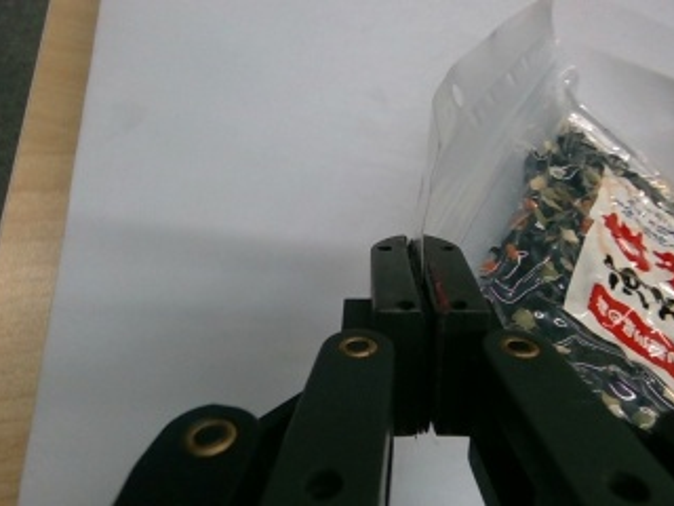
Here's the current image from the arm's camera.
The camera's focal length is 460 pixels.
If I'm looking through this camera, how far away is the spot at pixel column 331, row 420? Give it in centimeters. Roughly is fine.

I'd estimate 6 cm.

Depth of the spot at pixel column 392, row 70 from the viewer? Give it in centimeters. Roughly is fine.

About 20 cm from the camera.

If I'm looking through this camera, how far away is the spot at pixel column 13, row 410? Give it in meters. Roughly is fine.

Maybe 0.11 m.

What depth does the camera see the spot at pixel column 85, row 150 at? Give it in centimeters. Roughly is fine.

I'd estimate 13 cm.

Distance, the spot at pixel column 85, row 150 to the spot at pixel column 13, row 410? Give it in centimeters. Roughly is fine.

Roughly 7 cm in a straight line.

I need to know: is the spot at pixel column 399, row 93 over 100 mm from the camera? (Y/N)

Y.

